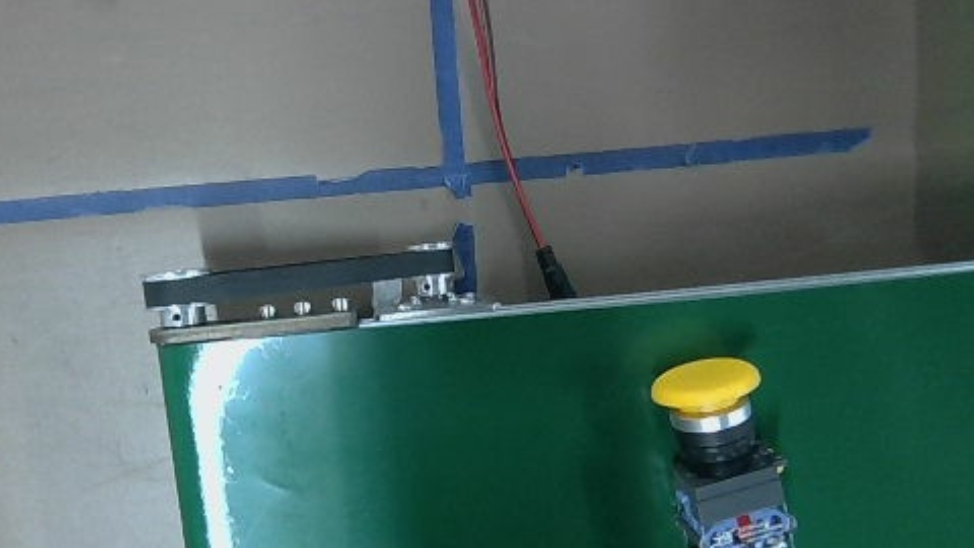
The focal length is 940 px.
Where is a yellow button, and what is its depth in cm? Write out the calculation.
Position in the image: (701, 388)
Edges: (651, 394), (760, 379)
Apparent span = sqrt((760 - 651)**2 + (394 - 379)**2) = 110 px
Physical span ~ 3.9 cm
Distance = focal length * physical span / apparent span = 940 * 3.9 / 110 = 33.3 cm
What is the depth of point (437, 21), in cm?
40.8
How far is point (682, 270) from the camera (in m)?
0.427
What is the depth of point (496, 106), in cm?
41.3
